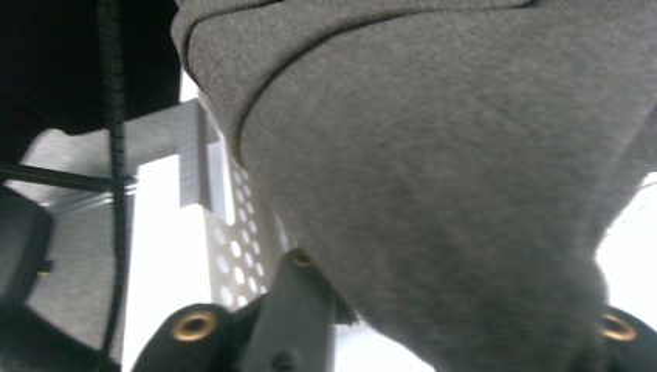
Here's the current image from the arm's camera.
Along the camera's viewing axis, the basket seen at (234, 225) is 18.5 cm out.
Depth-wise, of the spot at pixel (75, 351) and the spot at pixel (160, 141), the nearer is the spot at pixel (75, 351).
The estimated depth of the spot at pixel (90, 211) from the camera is 122.9 cm.
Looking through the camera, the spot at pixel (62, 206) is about 127.1 cm away.
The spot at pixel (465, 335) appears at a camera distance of 5.7 cm.
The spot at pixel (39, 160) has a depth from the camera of 140.5 cm.
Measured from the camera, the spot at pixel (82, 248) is 113.7 cm away.
